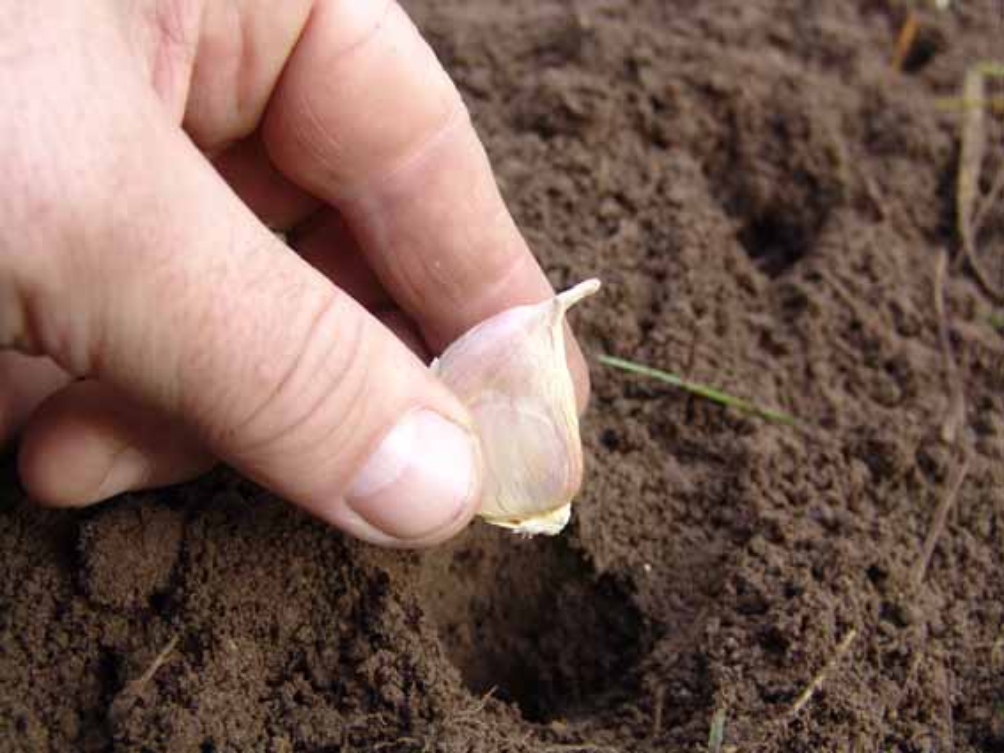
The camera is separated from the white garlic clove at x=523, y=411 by 23.6 cm.
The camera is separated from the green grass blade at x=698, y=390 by 27.8 cm.
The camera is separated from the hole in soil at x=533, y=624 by 27.0 cm.
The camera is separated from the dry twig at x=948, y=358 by 29.0 cm.
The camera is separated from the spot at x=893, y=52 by 34.5 cm.
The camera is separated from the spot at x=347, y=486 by 22.1 cm.
